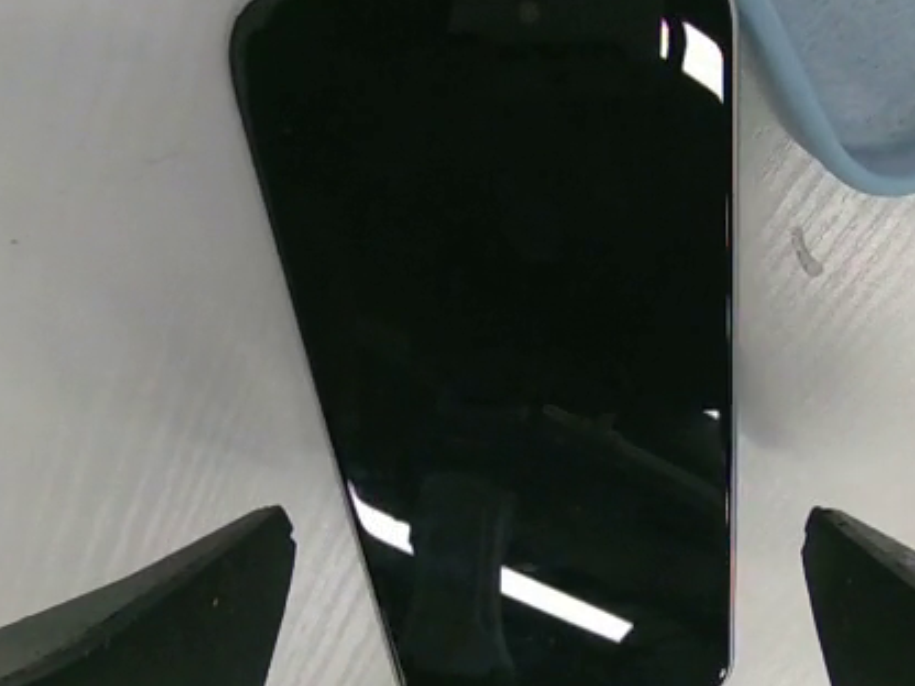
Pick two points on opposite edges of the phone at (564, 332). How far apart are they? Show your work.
Physical size ≈ 7.1 cm
Opposite edges: (311, 365), (732, 311)
Size in the image = √((732 - 311)² + (365 - 311)²) = 424 px
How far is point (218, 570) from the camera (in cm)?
11.7
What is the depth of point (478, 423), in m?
0.153
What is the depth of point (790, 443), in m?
0.163
